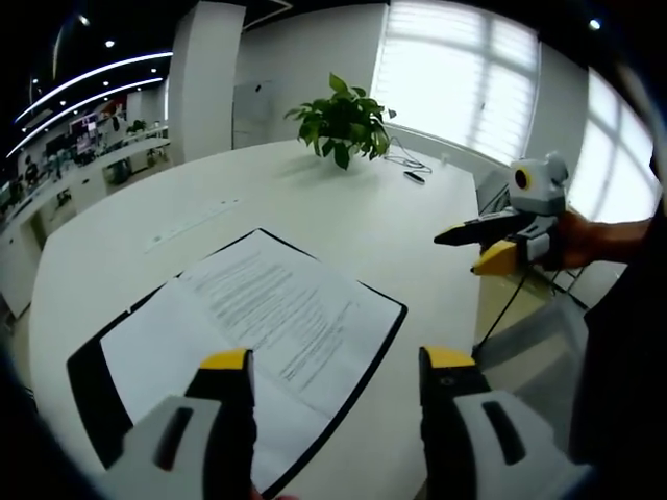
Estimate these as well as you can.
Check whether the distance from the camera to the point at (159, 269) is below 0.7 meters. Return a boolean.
true
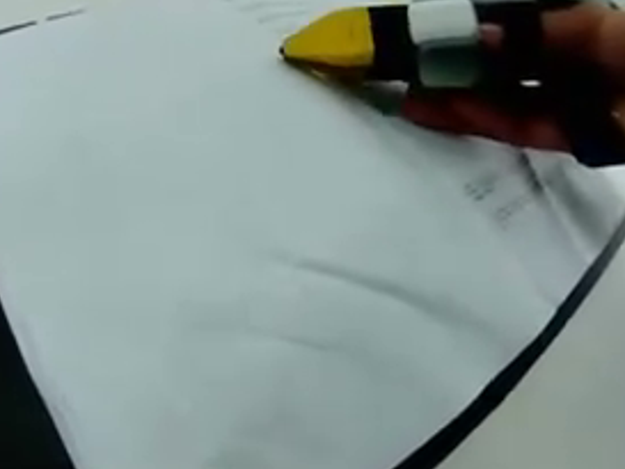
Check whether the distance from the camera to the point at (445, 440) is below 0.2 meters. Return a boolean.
true
